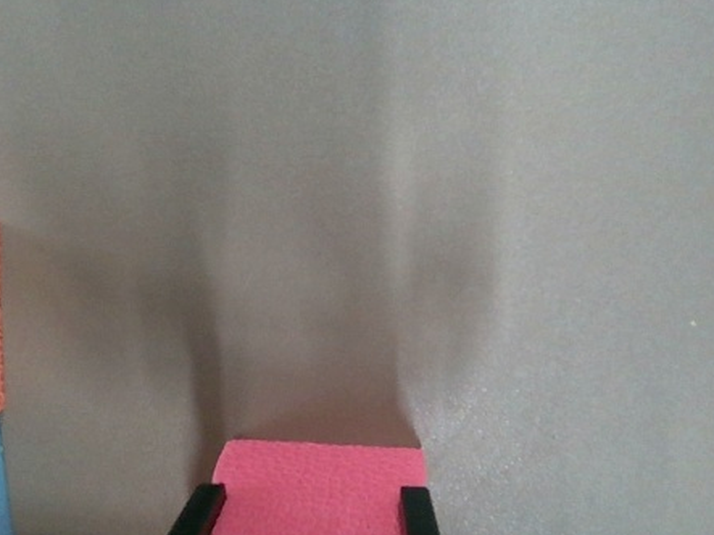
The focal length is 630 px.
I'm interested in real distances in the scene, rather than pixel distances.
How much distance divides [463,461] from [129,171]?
0.428ft

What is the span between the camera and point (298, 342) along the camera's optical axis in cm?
18.4

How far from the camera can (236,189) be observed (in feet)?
0.585

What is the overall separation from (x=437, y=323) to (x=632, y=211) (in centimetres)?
6.2

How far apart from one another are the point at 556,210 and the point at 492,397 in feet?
0.188

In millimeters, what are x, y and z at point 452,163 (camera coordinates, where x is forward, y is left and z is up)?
(175, -26, 28)

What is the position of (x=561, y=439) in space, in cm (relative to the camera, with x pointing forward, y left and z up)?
(18.5, -6.2, -5.2)

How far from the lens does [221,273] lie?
18.2 cm

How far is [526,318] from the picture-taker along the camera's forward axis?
180mm

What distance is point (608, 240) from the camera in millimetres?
176

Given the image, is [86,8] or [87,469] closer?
[86,8]

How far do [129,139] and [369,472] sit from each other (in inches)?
4.53

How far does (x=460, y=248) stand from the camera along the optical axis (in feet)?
0.585

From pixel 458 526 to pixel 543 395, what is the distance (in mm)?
50

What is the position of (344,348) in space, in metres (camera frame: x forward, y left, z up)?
(0.184, 0.004, -0.024)

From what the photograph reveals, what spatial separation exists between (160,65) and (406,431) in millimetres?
127

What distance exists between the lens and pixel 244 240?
0.180 meters

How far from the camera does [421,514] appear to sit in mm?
140

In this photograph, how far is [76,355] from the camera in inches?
7.41
